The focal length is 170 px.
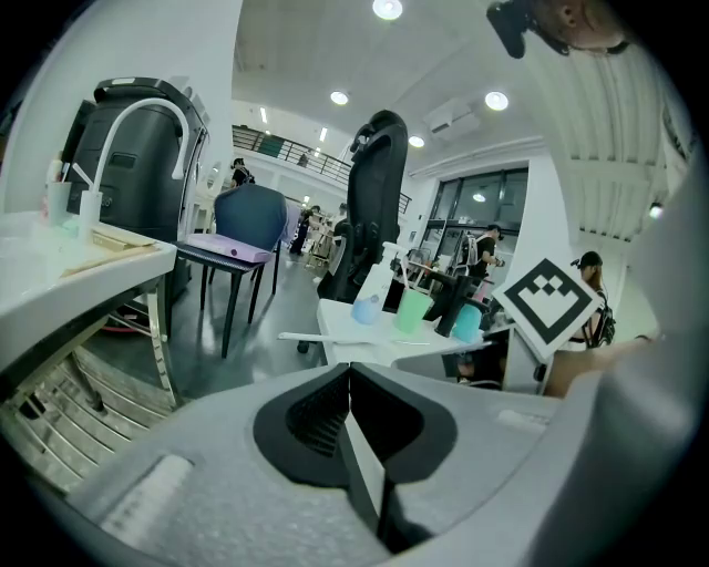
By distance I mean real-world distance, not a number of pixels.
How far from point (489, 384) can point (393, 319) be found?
30.6 centimetres

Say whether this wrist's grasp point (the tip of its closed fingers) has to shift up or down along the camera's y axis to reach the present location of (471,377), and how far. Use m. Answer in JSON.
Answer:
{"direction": "down", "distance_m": 0.022}

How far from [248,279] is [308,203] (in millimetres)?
4582

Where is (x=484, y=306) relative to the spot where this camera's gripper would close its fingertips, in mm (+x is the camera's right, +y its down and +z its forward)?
(323, 8, 238)

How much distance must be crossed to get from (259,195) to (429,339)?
1055 mm

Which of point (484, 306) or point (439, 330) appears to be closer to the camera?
point (484, 306)

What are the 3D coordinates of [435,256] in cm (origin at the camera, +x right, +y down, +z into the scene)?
(281.6, -83.8, 515.3)

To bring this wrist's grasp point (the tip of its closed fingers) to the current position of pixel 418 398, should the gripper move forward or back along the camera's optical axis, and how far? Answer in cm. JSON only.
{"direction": "back", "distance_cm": 4.8}

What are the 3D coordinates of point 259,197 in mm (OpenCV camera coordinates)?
(-517, -479, 826)

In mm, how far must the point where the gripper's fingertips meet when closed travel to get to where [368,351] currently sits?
145

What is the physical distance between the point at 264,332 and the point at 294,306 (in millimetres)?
515

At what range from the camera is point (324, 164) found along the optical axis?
4936mm

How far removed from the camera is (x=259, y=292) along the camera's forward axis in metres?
1.394

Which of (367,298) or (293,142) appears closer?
(367,298)

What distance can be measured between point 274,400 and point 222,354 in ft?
2.749

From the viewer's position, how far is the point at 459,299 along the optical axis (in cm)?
40.7

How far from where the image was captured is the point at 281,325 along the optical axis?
109.1 cm

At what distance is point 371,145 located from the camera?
0.459 meters

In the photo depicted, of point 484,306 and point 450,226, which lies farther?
point 450,226

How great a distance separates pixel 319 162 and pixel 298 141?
1.028 metres

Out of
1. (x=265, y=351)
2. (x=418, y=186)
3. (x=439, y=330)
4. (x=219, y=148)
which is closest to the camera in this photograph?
(x=439, y=330)

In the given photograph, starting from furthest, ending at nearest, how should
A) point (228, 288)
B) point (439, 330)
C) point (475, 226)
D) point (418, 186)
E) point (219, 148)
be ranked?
point (418, 186) → point (475, 226) → point (219, 148) → point (228, 288) → point (439, 330)

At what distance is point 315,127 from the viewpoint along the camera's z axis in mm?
4252

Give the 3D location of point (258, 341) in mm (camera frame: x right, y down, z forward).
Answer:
(-514, 336, 838)

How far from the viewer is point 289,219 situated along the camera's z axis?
104.6 cm

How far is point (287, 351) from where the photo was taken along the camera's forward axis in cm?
86.4

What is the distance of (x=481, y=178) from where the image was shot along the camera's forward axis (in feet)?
12.903
